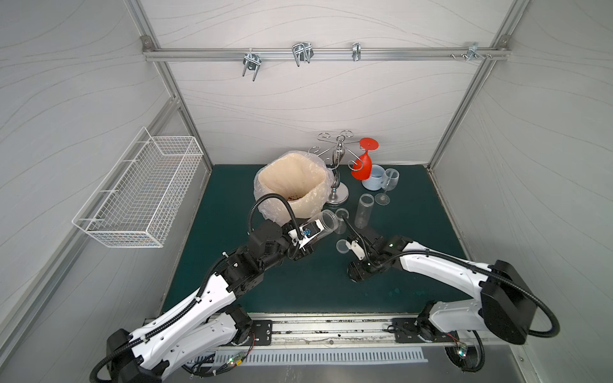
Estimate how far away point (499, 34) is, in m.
0.794
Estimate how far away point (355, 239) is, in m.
0.687
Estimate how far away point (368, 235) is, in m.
0.674
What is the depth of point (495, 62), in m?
0.849
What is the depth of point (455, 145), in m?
1.100
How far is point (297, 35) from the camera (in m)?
0.801
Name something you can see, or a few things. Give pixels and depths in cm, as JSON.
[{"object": "red plastic wine glass", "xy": [359, 172], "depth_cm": 102.8}, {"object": "chrome glass holder stand", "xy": [338, 194], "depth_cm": 112.5}, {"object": "aluminium top rail", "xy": [148, 54], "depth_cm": 78.7}, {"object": "clear wine glass", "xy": [390, 180], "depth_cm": 99.6}, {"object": "aluminium base rail", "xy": [362, 331], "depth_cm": 76.6}, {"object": "metal hook right end", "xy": [472, 51], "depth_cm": 78.0}]
